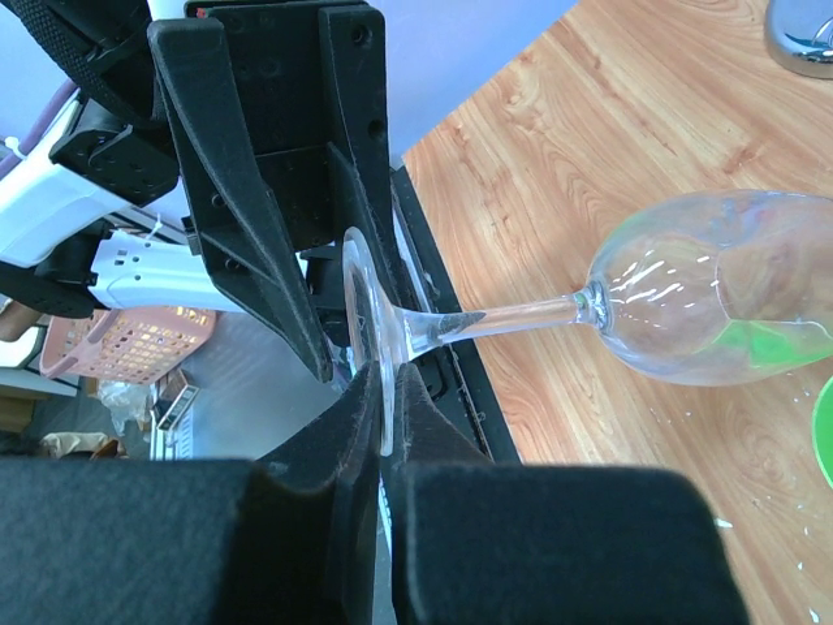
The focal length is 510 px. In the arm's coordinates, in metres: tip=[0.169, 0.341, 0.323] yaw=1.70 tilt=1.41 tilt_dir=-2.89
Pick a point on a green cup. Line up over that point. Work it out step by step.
Green cup: pixel (823, 413)
Spot straight below the gripper: (658, 500)
Gap right in the image ≈ 0.102 m
Gap up in the image ≈ 0.005 m
Image right, in the arm's axes = (cos(yaw), sin(yaw)) = (cos(1.70), sin(1.70)) = (-0.129, 0.992)
Image up, in the arm's axes = (-sin(yaw), cos(yaw)) = (-0.992, -0.129)
Move = gap right × image right + gap up × image up = 0.102 × (-0.129, 0.992) + 0.005 × (-0.992, -0.129) = (-0.018, 0.101) m
Target = tip + move = (0.169, 0.341) + (-0.018, 0.101) = (0.151, 0.442) m
Length of the move = √((-0.018)² + 0.101²) = 0.103 m
Already lined up (within 0.02 m)? 0.103 ≥ 0.02, so no
